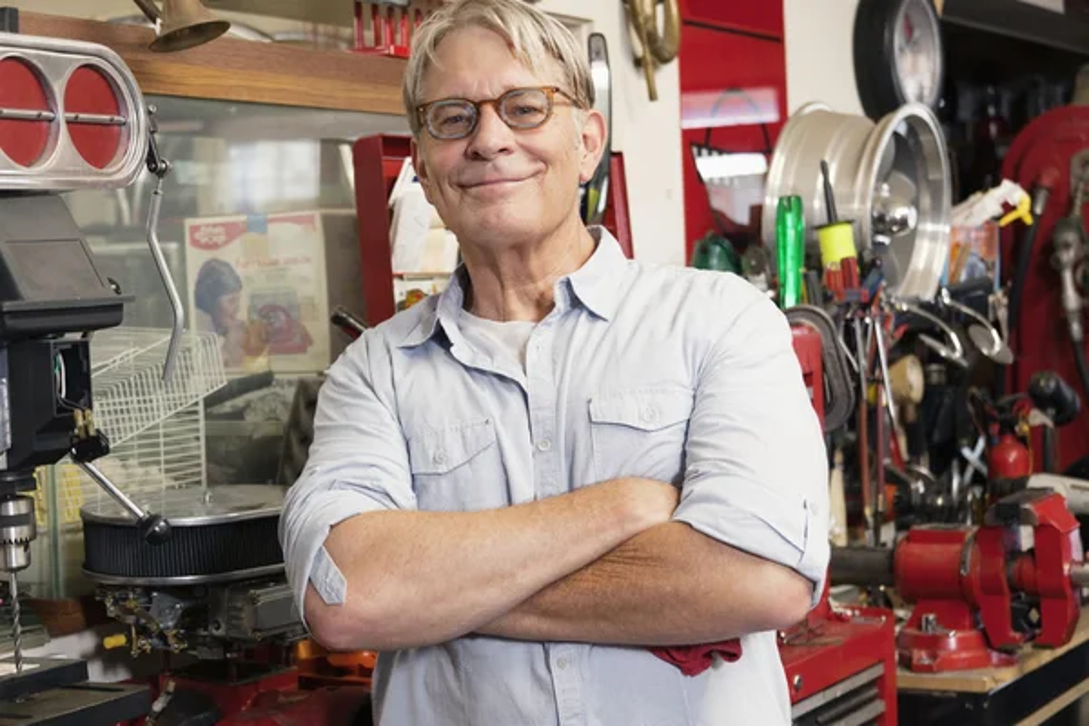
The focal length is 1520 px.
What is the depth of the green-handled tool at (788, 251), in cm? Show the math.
Edges: (790, 195), (790, 308)
Real size parallel to the image plane ~ 30.8 cm
Size in the image = 308 - 195 = 113 px
Depth = focal length * real size / size in the image = 1520 * 30.8 / 113 = 414.3 cm
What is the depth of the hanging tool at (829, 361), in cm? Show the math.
Edges: (800, 304), (841, 428)
Real size parallel to the image plane ~ 29.2 cm
Size in the image = sqrt((841 - 800)**2 + (428 - 304)**2) = 131 px
Depth = focal length * real size / size in the image = 1520 * 29.2 / 131 = 338.8 cm
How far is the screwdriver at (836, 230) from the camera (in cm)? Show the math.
Edges: (823, 160), (842, 302)
Real size parallel to the image plane ~ 38.8 cm
Size in the image = sqrt((842 - 823)**2 + (302 - 160)**2) = 143 px
Depth = focal length * real size / size in the image = 1520 * 38.8 / 143 = 412.4 cm
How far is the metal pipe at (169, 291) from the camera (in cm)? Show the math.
Edges: (155, 183), (175, 366)
Real size parallel to the image plane ~ 25.3 cm
Size in the image = sqrt((175 - 155)**2 + (366 - 183)**2) = 184 px
Depth = focal length * real size / size in the image = 1520 * 25.3 / 184 = 209.0 cm
